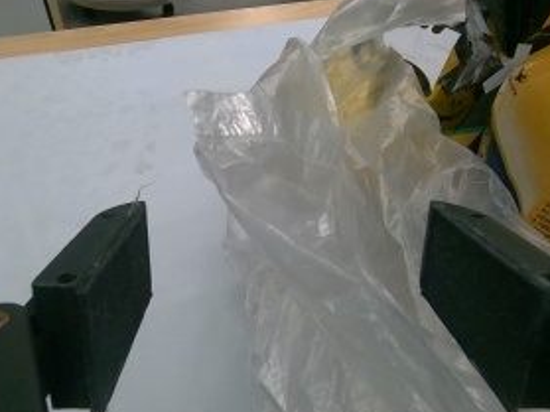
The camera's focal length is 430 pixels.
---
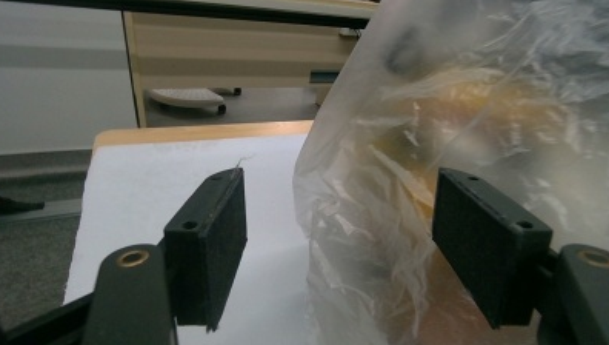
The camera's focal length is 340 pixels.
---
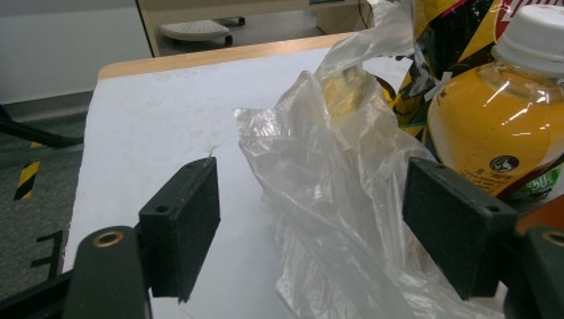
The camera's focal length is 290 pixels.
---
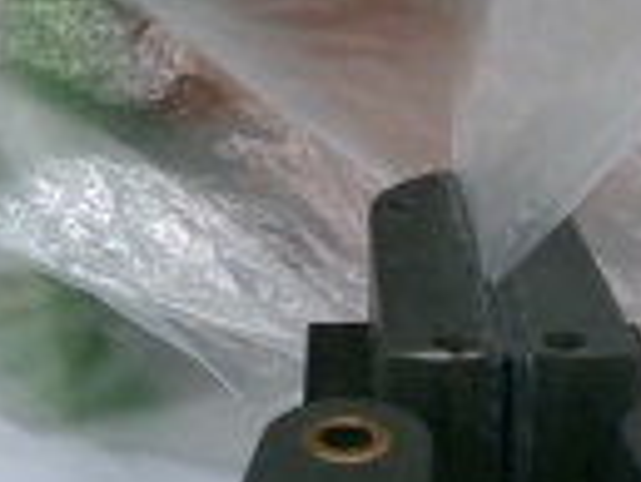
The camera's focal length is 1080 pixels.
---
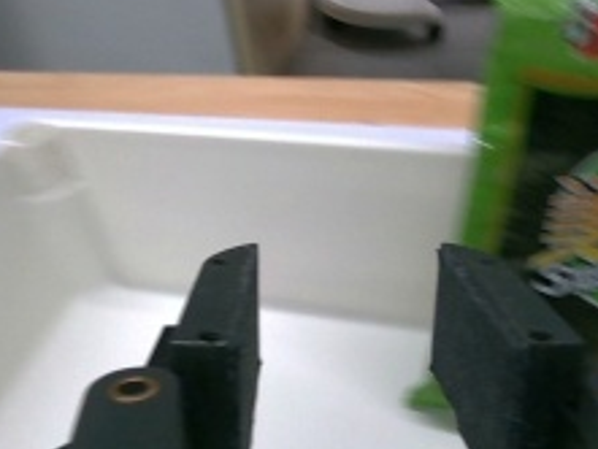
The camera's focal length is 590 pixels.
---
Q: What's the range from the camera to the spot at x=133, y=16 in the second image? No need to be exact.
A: The spot at x=133, y=16 in the second image has a depth from the camera of 123 cm.
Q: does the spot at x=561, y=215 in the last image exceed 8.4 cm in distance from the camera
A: yes
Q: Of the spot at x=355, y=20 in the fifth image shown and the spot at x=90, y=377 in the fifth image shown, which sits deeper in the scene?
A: Between the spot at x=355, y=20 in the fifth image shown and the spot at x=90, y=377 in the fifth image shown, the more distant from the lens is the spot at x=355, y=20 in the fifth image shown.
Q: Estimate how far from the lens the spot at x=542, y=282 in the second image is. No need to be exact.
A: The spot at x=542, y=282 in the second image is at a depth of 7 cm.
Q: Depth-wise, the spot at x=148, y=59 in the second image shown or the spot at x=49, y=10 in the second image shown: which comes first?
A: In the comparison between the spot at x=148, y=59 in the second image shown and the spot at x=49, y=10 in the second image shown, the closer to the camera is the spot at x=49, y=10 in the second image shown.
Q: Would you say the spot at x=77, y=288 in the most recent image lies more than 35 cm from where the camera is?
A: no
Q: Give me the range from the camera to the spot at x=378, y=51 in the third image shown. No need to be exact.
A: The distance from the camera to the spot at x=378, y=51 in the third image shown is 21 cm.
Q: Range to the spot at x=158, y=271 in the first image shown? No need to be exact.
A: The camera is separated from the spot at x=158, y=271 in the first image shown by 23 cm.
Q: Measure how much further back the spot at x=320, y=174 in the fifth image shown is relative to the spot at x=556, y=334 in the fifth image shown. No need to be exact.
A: The camera's distance to the spot at x=320, y=174 in the fifth image shown is greater than its distance to the spot at x=556, y=334 in the fifth image shown by 13 cm.
